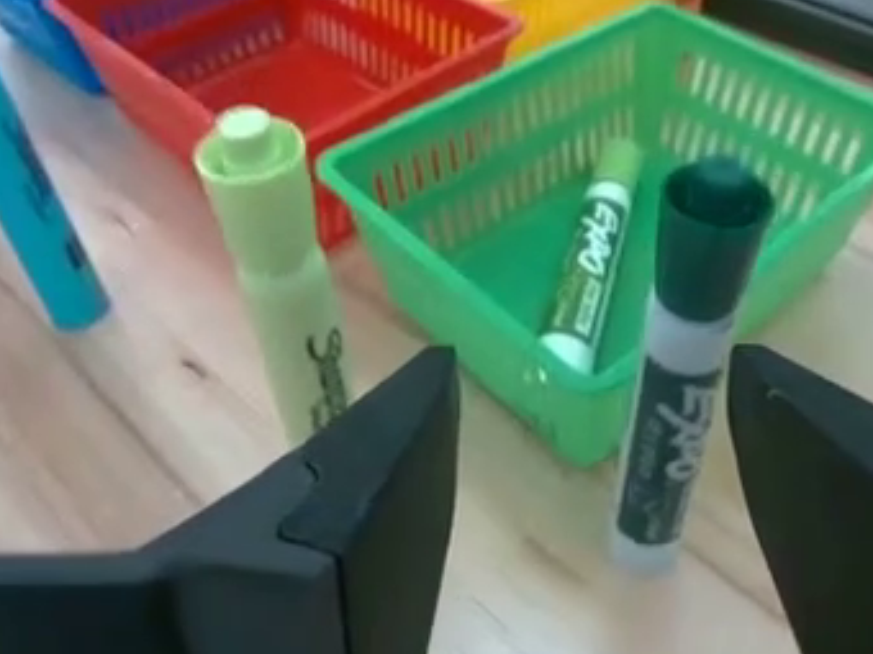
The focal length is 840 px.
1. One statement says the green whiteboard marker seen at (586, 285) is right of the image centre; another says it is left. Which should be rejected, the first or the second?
the second
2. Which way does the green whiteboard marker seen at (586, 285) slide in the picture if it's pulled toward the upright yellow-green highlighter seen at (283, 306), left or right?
left
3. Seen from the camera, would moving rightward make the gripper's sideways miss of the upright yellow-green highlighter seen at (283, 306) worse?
yes
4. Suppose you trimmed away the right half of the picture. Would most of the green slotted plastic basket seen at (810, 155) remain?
no
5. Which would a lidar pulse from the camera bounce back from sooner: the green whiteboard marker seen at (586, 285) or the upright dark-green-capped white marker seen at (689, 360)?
the upright dark-green-capped white marker
